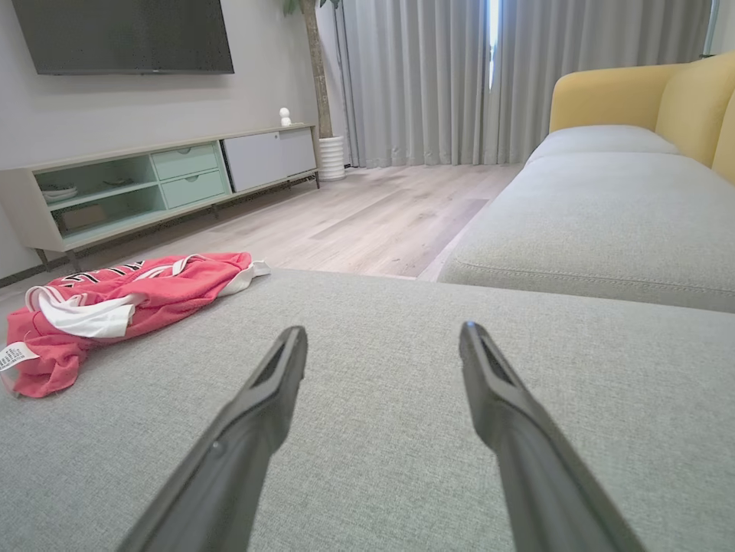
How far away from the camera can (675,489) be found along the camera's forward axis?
0.173 m

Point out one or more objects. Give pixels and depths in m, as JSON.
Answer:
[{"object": "garment", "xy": [118, 307], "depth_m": 0.377}]

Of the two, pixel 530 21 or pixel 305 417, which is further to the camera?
pixel 530 21

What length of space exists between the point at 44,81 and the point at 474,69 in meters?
2.987

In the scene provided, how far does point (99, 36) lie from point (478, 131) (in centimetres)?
280.2

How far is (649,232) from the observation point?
559 millimetres

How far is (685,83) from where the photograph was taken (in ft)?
5.343

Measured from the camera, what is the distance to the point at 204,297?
432mm

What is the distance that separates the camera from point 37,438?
0.274 metres

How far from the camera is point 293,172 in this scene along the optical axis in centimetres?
292.1

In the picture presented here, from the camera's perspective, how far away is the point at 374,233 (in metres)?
1.925

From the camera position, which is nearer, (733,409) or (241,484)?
(241,484)

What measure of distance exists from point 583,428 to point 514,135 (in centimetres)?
359.8

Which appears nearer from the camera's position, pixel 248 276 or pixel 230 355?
pixel 230 355

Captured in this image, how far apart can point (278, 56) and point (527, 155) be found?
2.241 m

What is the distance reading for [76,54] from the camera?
185.9cm

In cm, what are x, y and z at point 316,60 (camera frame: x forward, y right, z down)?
(321.7, -41.4, -175.1)

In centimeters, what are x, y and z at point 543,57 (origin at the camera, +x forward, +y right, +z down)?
(306.0, 140.5, -173.3)
